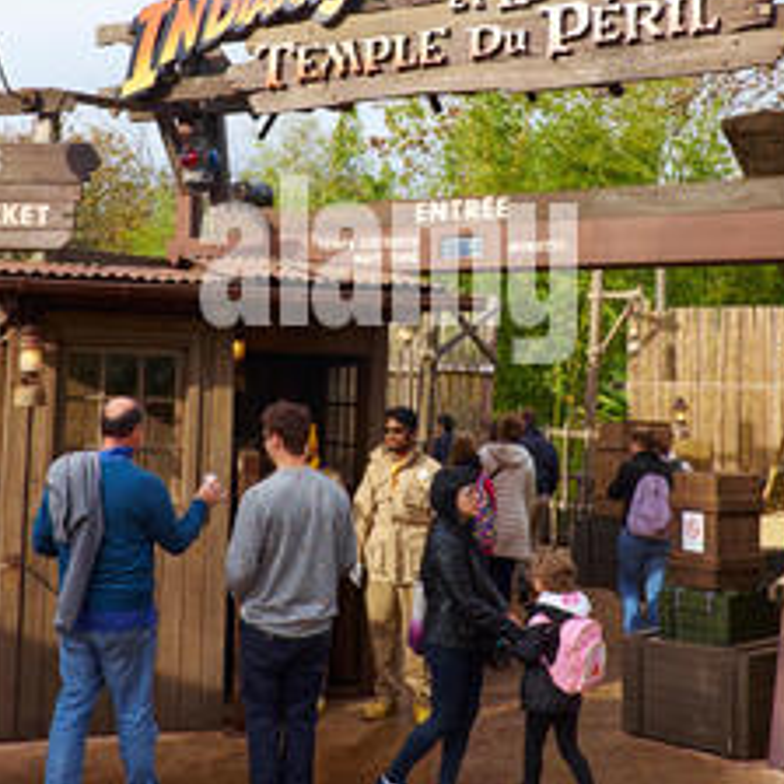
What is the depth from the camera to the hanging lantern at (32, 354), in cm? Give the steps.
Edge pixels: (30, 326), (30, 377)
Physical size parallel to the image plane ≈ 31.7 cm
Size in pixels = 377 − 326 = 51 px
Focal length ≈ 1190 px
Depth = focal length × physical size / size in pixels = 1190 × 31.7 / 51 = 739.7 cm
